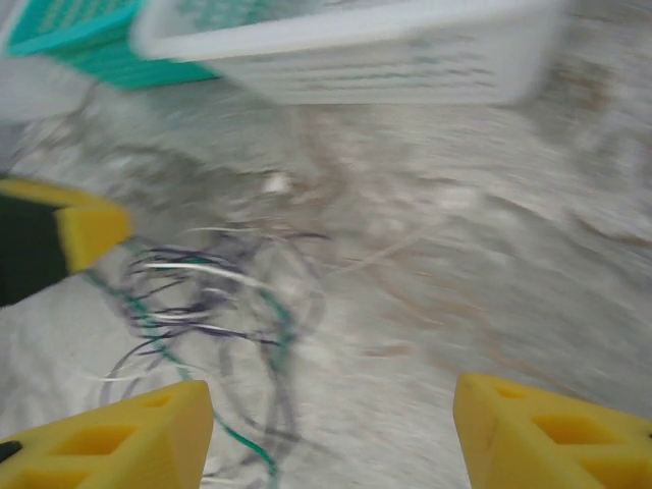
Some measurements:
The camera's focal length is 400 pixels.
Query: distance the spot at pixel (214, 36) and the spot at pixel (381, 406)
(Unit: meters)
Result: That's roughly 0.207 m.
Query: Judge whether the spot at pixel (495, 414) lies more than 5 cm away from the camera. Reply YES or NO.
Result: YES
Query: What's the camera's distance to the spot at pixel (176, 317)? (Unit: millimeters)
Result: Somewhere near 295 mm.
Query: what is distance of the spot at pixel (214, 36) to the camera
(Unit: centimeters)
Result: 20.2 cm, roughly.
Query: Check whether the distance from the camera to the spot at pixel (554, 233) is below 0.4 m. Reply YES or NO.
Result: YES
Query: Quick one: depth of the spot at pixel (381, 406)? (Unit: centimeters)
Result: That's 20.0 cm.
